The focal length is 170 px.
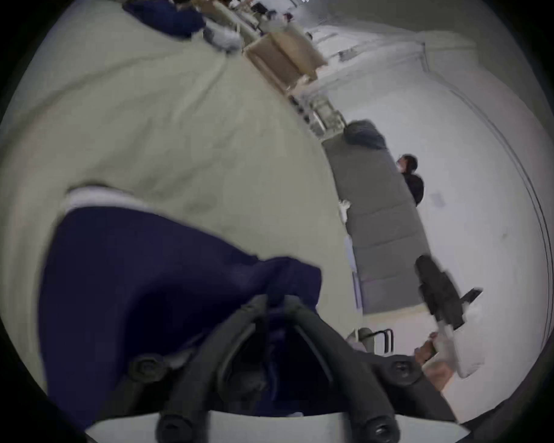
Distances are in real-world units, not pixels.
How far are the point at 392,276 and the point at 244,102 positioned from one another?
0.853 m

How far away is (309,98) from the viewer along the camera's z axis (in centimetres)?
297.1

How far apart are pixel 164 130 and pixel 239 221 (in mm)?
163

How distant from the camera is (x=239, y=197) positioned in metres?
0.255

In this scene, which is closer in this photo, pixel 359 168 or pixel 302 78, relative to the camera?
pixel 359 168

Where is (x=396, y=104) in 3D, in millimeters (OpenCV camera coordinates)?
(2090, -2092, 2114)

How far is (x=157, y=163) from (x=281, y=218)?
237mm

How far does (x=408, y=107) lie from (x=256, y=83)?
315.5cm

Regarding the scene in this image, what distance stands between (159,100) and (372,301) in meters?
0.938

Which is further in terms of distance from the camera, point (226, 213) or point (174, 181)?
point (226, 213)

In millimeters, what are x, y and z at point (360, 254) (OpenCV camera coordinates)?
(403, 160, 762)

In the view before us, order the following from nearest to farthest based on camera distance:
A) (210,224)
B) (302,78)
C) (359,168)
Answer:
1. (210,224)
2. (359,168)
3. (302,78)

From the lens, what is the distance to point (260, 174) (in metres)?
0.316

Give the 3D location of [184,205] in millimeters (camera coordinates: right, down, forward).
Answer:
(-108, -19, 182)

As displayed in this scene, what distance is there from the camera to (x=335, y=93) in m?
2.808

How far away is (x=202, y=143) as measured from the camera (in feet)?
0.712

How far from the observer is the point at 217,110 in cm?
25.7

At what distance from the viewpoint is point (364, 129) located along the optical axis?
2.762 feet

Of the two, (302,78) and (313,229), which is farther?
(302,78)

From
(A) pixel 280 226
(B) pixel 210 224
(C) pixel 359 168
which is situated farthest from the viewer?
(C) pixel 359 168

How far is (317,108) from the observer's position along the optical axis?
2.428 meters

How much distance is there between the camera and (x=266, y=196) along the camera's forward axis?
313mm

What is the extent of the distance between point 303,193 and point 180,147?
0.345m
